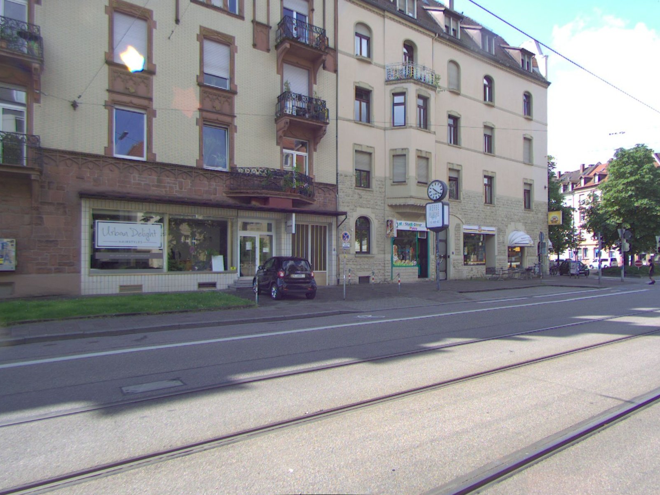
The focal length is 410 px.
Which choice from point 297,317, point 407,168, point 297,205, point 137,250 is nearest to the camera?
point 297,317

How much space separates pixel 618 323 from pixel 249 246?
17.1m

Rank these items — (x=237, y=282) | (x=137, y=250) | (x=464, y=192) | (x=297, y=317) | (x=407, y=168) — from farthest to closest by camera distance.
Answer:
(x=464, y=192), (x=407, y=168), (x=237, y=282), (x=137, y=250), (x=297, y=317)

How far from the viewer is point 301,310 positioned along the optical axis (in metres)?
12.1

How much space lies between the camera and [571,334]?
313 inches

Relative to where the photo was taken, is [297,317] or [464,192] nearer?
[297,317]

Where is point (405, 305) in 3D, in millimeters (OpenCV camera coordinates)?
(2598, 1937, 14010)

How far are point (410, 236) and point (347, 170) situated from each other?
19.1 feet

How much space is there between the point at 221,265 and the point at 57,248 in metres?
6.11

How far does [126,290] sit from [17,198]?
15.1 ft

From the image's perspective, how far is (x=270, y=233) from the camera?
19.9m

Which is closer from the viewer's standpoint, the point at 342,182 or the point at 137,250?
the point at 137,250

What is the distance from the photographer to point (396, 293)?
16891 mm

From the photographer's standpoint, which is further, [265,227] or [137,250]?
[265,227]

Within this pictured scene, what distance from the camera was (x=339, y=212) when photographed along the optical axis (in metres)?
21.5

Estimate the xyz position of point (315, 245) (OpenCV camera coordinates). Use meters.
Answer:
(-0.75, -0.11, 20.95)

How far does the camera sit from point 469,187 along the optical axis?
27.9 m

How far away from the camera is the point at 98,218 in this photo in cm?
1851

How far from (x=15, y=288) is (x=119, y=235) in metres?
3.64

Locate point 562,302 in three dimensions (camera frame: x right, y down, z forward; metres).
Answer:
(7.90, 1.82, 13.90)

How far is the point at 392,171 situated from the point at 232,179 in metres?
9.55

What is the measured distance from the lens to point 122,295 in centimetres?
1286

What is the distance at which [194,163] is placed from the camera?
56.4 ft
